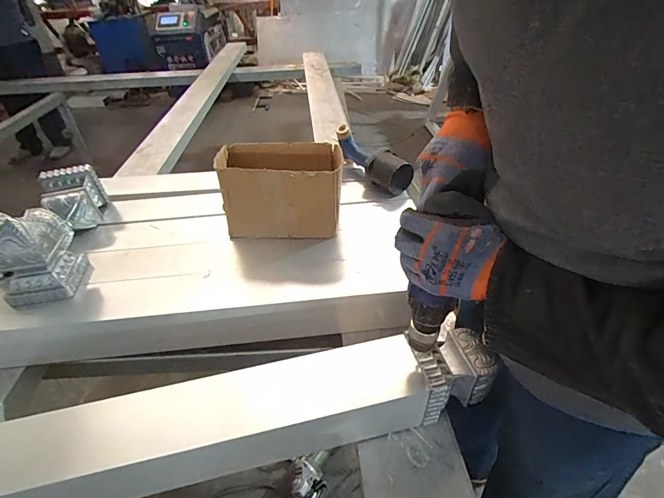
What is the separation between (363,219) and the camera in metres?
0.917

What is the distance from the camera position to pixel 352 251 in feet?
3.012

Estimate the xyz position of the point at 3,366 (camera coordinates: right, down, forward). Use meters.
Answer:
(-0.597, 0.214, 0.679)

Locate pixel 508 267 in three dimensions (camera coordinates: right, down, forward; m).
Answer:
(0.177, 0.018, 0.374)

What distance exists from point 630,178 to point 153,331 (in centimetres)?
67.6

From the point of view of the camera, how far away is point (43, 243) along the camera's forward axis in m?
0.637

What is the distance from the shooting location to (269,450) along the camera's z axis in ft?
1.668

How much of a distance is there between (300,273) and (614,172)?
580 millimetres

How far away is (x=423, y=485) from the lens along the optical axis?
519 millimetres

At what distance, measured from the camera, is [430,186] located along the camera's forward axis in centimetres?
41.9

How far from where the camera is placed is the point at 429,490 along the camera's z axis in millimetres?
514

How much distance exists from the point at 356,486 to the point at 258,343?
636 mm

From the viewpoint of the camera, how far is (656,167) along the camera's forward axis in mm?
192

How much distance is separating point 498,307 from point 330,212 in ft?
1.368

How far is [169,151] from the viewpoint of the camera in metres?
1.422

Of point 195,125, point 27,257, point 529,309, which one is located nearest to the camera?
point 529,309

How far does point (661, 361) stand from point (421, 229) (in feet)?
0.704

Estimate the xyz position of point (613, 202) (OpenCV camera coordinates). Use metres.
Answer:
(0.175, -0.029, 0.232)

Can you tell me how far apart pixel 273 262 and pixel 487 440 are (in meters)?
0.648

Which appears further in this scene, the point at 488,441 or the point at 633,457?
the point at 488,441

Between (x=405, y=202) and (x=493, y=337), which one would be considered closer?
(x=493, y=337)

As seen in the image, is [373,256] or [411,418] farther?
[373,256]

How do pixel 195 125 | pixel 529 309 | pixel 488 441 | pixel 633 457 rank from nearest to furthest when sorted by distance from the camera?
pixel 529 309 < pixel 633 457 < pixel 488 441 < pixel 195 125
